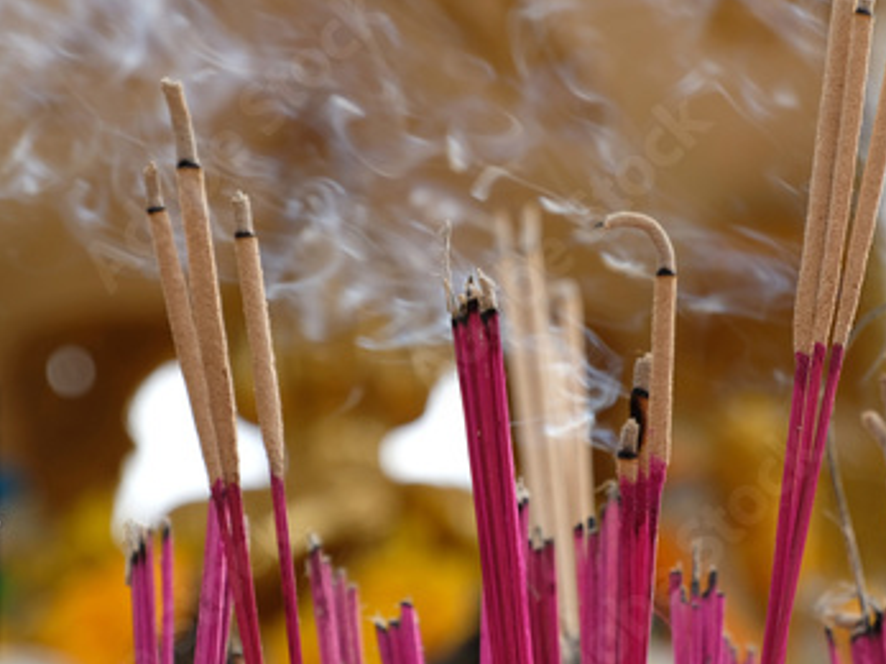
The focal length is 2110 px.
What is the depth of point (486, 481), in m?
0.41
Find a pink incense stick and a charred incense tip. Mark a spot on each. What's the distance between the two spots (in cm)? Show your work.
Pink incense stick: at (491, 481), depth ≈ 40.6 cm
Charred incense tip: at (180, 121), depth ≈ 38.8 cm
Difference across the image ≈ 8.8 cm
Depth difference = 40.6 - 38.8 = 1.8 cm
Straight-line distance = sqrt(difference across the image^2 + depth difference^2) = sqrt(8.8^2 + 1.8^2) = 9.0 cm
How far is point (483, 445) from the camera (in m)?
0.40
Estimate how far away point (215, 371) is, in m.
0.39
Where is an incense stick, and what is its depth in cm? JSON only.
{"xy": [213, 371], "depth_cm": 39.2}
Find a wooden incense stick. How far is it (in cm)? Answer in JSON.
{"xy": [831, 98], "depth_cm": 40.6}
